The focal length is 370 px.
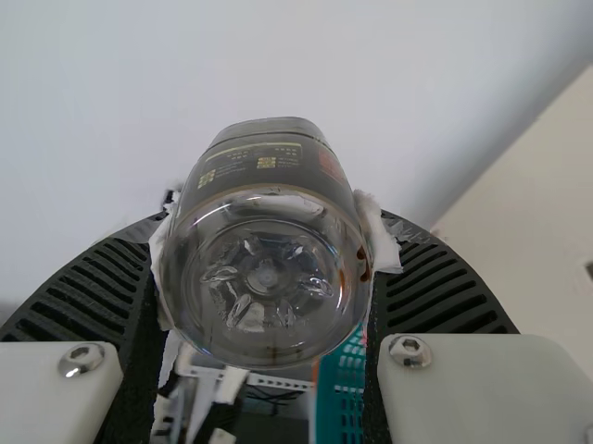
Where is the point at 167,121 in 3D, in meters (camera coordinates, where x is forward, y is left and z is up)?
(0.561, 0.201, 0.155)

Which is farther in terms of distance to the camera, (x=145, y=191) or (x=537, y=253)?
(x=145, y=191)

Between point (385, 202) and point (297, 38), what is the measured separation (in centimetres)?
33.0

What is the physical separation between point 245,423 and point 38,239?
805 mm

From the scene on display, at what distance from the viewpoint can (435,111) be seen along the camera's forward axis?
1.687 ft

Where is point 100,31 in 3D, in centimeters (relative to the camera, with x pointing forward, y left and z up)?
(45.9, 25.1, 24.3)

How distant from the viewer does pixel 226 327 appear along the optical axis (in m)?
0.100

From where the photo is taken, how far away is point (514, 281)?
0.442 m

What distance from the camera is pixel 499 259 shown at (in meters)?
0.472

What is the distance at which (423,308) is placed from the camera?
0.256ft

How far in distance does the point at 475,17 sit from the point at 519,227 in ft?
0.842

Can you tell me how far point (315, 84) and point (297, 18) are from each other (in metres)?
0.089

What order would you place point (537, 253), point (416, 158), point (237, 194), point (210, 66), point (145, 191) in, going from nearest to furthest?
point (237, 194) < point (537, 253) < point (210, 66) < point (416, 158) < point (145, 191)

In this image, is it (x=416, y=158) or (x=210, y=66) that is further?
(x=416, y=158)

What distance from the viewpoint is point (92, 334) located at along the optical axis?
0.237 ft

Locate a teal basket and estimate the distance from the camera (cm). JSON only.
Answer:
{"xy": [344, 393], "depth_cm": 83.3}

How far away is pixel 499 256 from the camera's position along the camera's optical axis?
1.551 ft

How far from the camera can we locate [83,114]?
55.7cm
